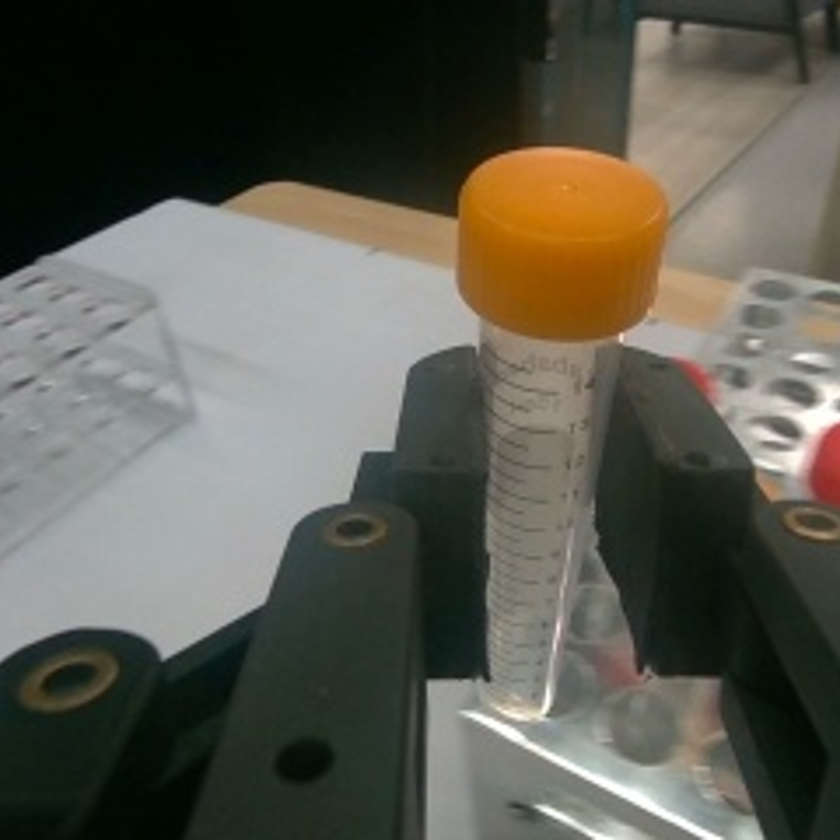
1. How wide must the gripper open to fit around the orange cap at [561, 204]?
Just about 0.018 m.
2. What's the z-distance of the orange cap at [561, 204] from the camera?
Approximately 0.067 m.
